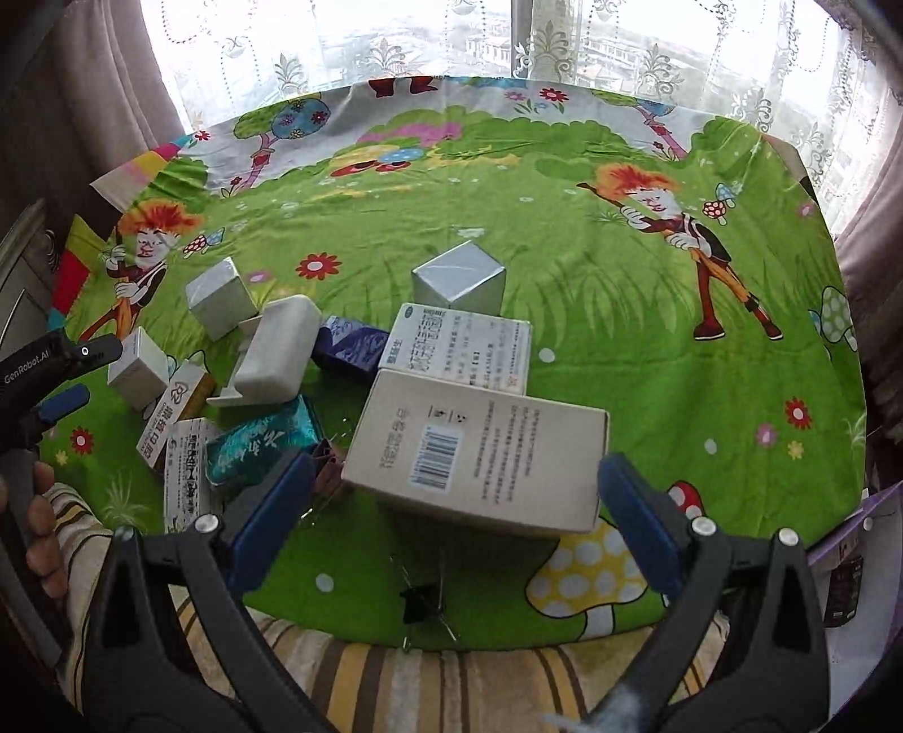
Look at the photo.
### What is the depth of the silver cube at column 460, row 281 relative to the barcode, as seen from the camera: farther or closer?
farther

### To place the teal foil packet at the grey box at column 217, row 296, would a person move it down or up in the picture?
up

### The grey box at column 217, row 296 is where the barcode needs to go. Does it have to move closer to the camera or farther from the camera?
farther

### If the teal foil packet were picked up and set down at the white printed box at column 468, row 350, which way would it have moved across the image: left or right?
right

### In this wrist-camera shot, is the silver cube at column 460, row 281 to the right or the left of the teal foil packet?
right

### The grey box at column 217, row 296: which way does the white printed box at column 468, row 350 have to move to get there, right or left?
left

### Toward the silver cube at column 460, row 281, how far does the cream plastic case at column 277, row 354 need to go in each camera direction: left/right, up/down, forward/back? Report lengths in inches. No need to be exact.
right 4 / up 2 / forward 1

